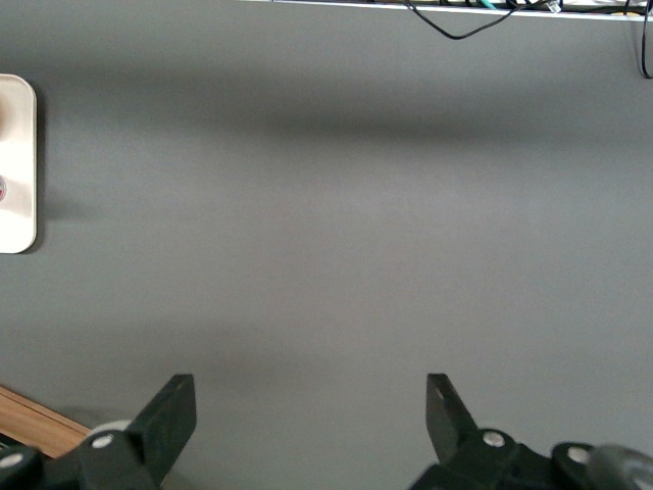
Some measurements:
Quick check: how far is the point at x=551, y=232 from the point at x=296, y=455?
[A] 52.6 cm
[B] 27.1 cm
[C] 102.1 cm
[A] 52.6 cm

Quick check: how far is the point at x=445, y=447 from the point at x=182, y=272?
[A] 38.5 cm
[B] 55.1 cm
[B] 55.1 cm

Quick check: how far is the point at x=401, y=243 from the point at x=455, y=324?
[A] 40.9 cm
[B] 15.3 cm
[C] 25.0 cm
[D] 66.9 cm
[B] 15.3 cm

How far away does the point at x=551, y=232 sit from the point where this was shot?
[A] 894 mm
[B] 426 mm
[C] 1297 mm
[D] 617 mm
[D] 617 mm

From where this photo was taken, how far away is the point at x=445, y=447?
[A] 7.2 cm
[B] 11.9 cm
[B] 11.9 cm

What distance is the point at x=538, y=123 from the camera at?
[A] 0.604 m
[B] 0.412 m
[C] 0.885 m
[A] 0.604 m

